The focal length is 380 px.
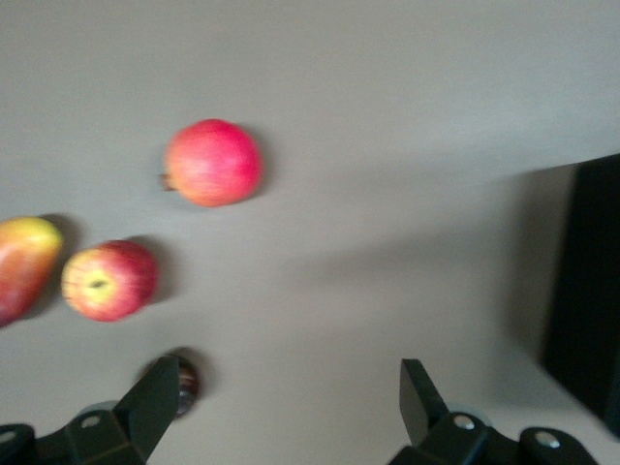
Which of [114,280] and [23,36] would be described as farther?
[23,36]

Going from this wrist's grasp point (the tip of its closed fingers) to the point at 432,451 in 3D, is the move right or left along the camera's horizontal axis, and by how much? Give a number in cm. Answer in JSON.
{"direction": "right", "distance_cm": 3.8}

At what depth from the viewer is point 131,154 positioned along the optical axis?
1.187 feet

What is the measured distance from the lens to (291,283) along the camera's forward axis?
37.9 cm

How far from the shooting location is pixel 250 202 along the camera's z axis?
0.37m

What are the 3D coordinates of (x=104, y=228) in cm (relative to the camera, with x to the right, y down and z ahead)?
(-20.7, -0.8, 36.9)

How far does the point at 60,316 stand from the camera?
37.8 centimetres

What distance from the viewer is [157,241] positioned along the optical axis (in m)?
0.37

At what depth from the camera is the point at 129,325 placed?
380 millimetres

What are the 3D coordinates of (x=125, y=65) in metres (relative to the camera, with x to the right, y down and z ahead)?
(-0.178, -0.162, 0.353)

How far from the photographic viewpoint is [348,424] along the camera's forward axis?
398mm

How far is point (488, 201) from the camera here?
37.5 cm

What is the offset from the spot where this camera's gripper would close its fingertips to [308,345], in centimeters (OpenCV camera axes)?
(0.6, 5.0, 22.2)

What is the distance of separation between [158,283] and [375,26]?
0.33m

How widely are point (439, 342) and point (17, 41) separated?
1.649ft

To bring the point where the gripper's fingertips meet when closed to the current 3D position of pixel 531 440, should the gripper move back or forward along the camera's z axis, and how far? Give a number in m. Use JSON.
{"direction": "back", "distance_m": 0.068}

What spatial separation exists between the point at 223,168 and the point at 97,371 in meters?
0.26

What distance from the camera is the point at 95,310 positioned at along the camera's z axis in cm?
31.4

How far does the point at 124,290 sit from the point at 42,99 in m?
0.21

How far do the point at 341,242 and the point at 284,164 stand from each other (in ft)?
0.31

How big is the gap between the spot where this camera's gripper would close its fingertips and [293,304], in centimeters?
21.7

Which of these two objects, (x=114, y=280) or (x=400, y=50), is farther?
(x=400, y=50)

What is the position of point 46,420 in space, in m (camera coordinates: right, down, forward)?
(-0.278, 0.193, 0.390)

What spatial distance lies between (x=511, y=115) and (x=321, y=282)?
25.0 cm
